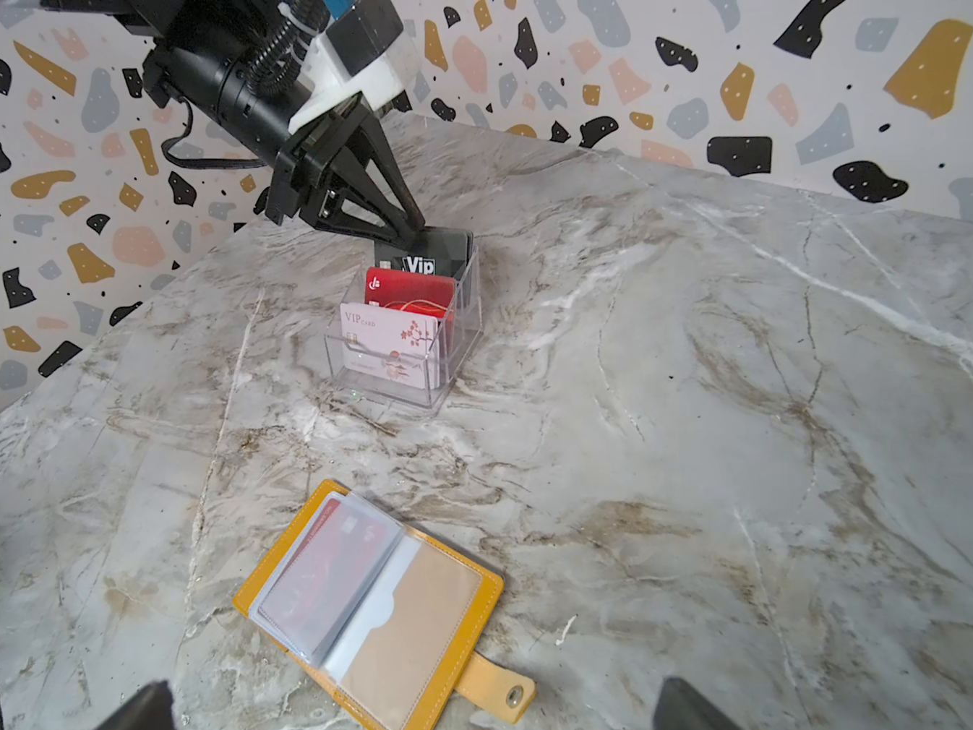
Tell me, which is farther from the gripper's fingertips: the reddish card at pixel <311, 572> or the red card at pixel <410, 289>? the red card
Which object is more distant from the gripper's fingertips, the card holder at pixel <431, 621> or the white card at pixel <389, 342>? the white card
